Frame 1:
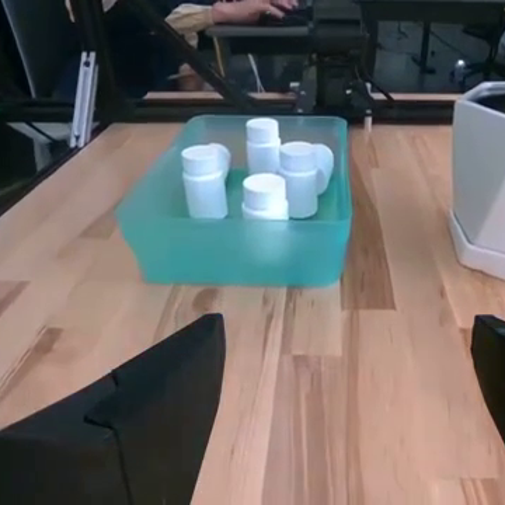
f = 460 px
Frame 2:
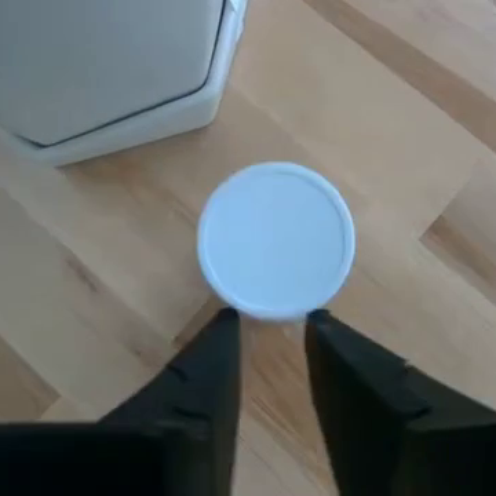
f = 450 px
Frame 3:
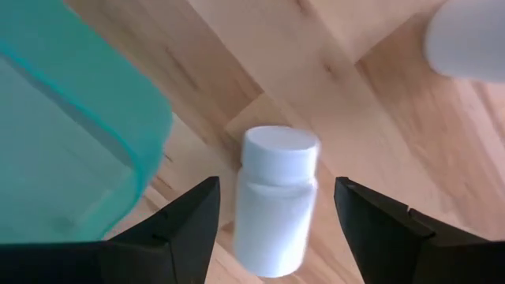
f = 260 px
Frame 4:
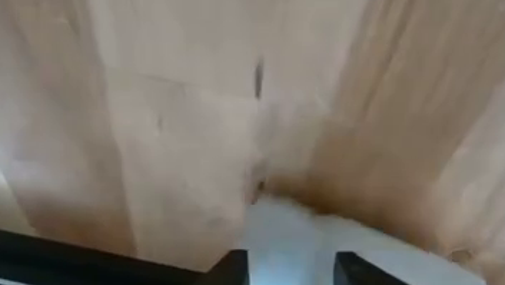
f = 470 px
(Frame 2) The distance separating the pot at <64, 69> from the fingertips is 7.9 centimetres.
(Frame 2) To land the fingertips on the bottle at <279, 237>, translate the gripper 0.2 centimetres to the left, 2.4 centimetres up and 0.4 centimetres back.
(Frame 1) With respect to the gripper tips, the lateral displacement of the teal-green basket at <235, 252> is 7.3 centimetres to the left.
